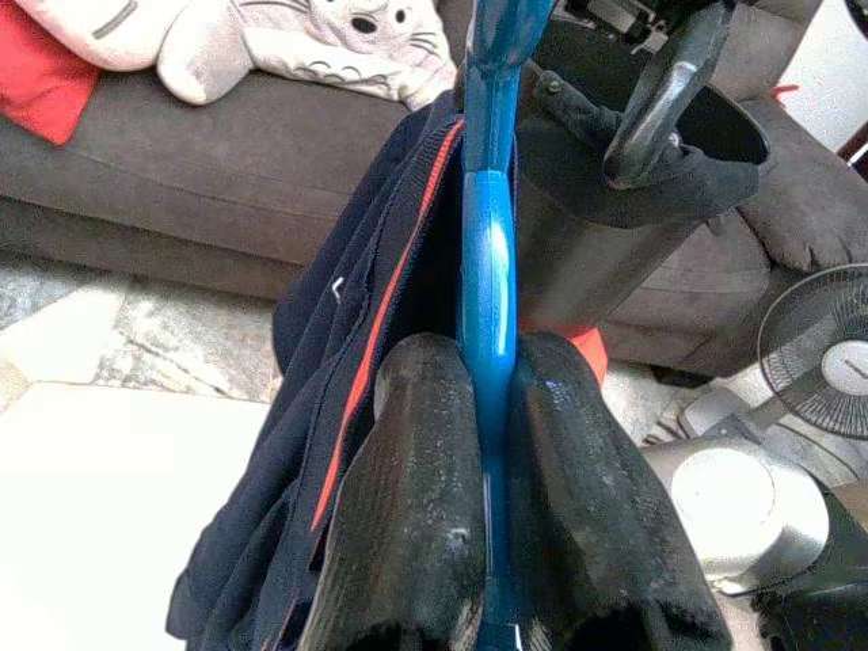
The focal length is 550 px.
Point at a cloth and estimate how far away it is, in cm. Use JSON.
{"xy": [375, 48], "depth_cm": 84.7}
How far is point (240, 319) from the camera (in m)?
1.052
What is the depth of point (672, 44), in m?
0.205
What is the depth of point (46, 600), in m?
0.689
